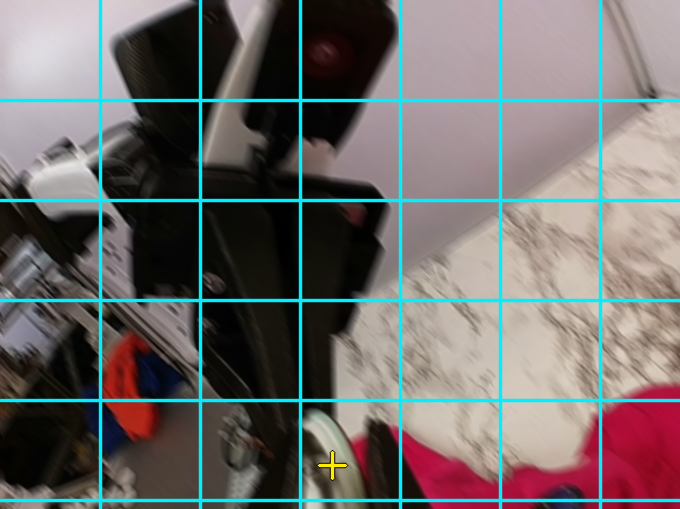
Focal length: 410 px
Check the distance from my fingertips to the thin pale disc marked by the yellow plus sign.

1.2 cm away.

